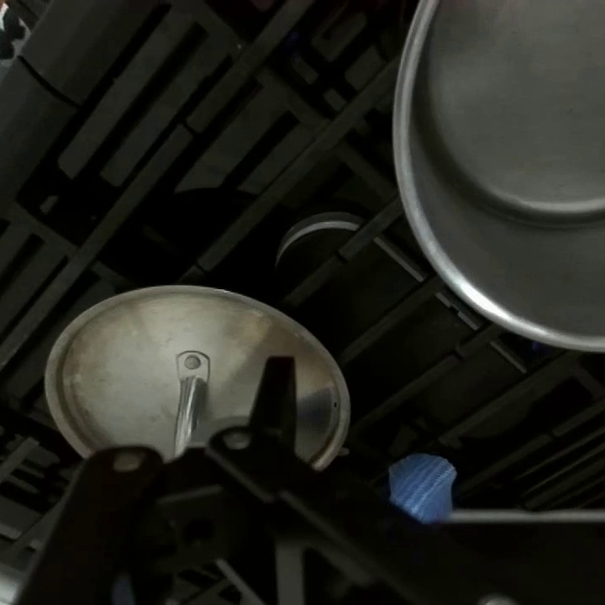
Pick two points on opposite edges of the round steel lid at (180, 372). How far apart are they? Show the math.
Physical size ≈ 17.8 cm
Edges: (46, 365), (344, 381)
Apparent size = √((344 - 46)² + (381 - 365)²) = 298 px
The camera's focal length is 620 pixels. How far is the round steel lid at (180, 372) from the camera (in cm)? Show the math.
Distance from the camera = focal length · physical size / apparent size = 620 · 17.8 / 298 = 37.0 cm
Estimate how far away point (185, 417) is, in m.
0.370
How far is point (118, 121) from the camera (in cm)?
33.1
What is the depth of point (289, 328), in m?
0.363
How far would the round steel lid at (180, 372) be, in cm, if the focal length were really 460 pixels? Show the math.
Distance from the camera = focal length · physical size / apparent size = 460 · 17.8 / 298 = 27.5 cm
